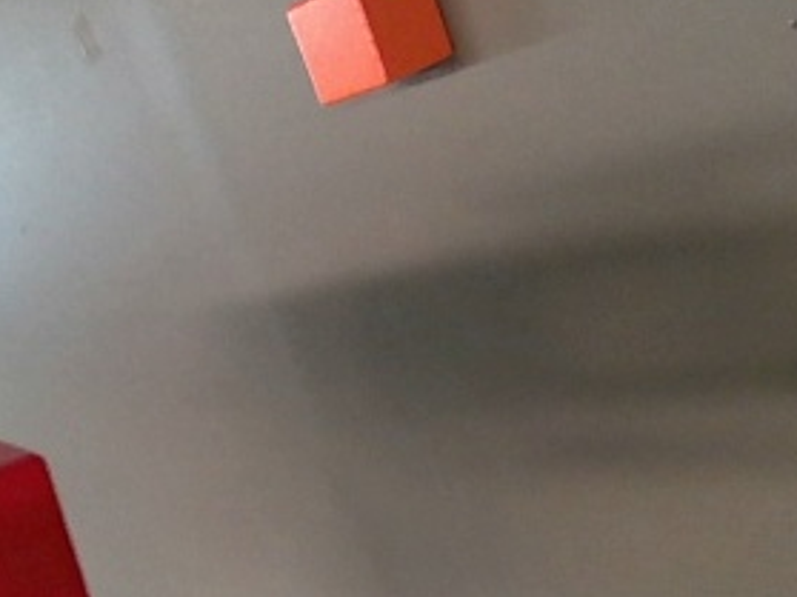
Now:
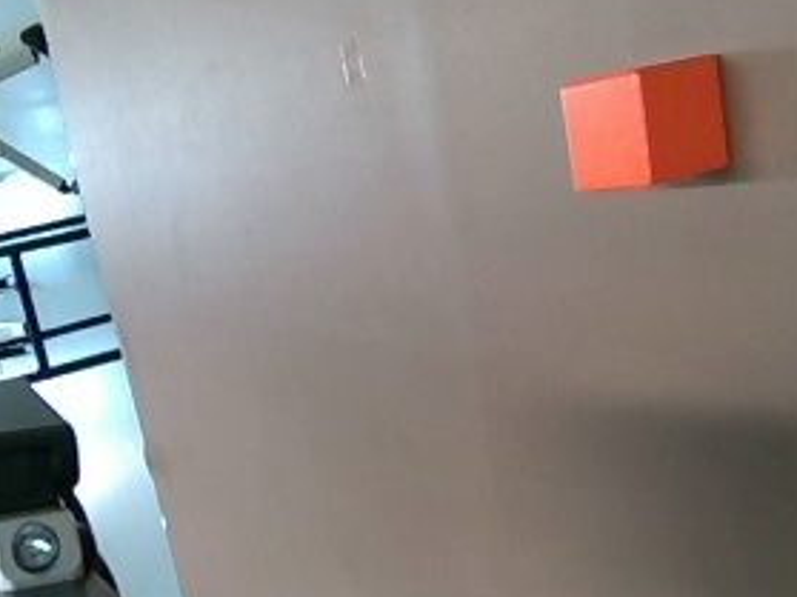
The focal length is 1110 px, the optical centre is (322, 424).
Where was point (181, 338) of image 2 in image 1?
out of view
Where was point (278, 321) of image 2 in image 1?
[73, 311]
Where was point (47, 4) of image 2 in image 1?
out of view
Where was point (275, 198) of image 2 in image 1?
[42, 190]
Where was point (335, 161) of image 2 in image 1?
[92, 138]
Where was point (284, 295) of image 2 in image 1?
[73, 284]
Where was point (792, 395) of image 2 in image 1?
[556, 249]
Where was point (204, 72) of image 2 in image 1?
out of view
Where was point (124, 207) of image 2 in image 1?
out of view
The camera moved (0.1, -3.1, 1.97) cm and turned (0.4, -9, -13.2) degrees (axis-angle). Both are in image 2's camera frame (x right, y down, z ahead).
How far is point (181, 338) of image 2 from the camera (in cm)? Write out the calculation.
Match in image 1: out of view, so can't triangulate
Depth by eye ≈ 122.5 cm
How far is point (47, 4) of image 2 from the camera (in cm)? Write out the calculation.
Match in image 1: out of view, so can't triangulate
Depth by eye ≈ 131.9 cm
